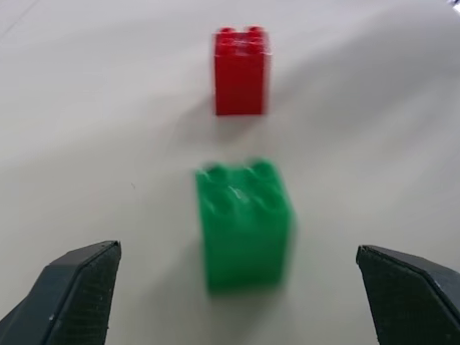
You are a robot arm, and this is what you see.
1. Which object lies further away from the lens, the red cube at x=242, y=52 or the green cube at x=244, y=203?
The red cube
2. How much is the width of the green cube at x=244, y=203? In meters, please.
Approximately 0.029 m
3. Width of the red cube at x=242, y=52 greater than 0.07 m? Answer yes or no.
No
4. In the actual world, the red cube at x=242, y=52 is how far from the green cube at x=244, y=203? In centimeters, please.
Approximately 11.9 cm
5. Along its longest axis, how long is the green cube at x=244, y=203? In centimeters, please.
Approximately 4.5 cm
